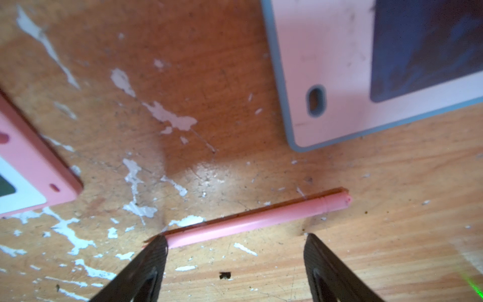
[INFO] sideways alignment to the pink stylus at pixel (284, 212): 2.5 cm to the right.
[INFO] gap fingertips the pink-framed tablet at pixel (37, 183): 9.9 cm.
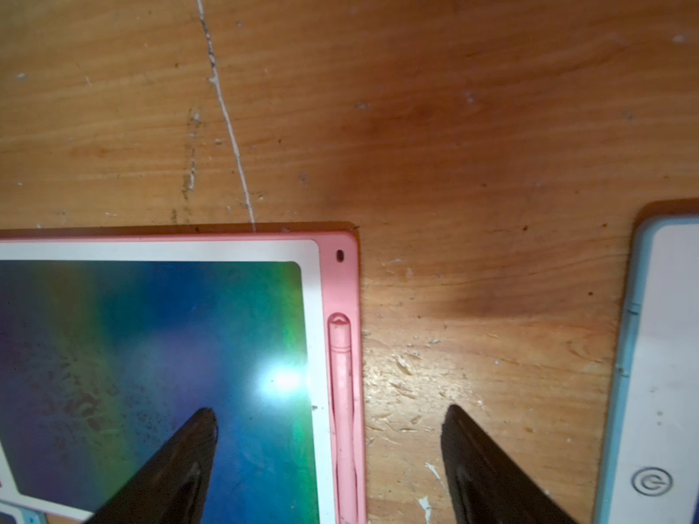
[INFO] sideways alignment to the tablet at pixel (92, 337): 13.8 cm to the left.
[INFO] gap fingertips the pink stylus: 4.3 cm.
